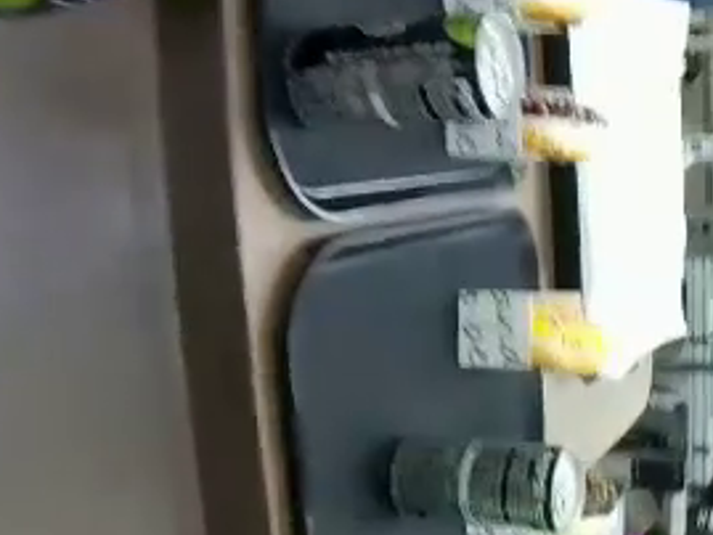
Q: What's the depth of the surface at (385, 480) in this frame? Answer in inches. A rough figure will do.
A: 23 inches
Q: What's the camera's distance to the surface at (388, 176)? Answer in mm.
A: 584 millimetres
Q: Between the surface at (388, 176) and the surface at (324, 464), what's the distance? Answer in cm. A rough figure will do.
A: 18 centimetres
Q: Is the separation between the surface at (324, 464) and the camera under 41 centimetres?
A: no
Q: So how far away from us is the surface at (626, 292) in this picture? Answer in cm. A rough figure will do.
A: 90 centimetres
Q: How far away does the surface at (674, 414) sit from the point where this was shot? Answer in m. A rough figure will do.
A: 2.47 metres
